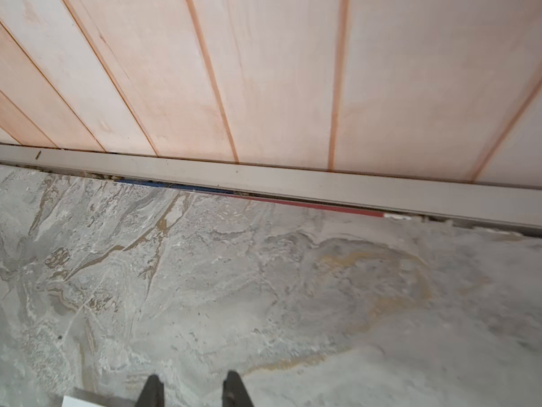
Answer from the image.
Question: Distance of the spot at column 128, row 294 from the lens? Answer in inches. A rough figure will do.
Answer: 7 inches

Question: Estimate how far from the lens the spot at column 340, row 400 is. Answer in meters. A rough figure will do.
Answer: 0.16 meters

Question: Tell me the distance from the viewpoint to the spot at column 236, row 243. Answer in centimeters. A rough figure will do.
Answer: 20 centimeters

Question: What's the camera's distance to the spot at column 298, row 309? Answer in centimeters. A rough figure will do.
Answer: 17 centimeters

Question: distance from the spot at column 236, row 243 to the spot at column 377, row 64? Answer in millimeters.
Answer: 115 millimeters

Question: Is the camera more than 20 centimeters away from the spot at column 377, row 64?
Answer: no

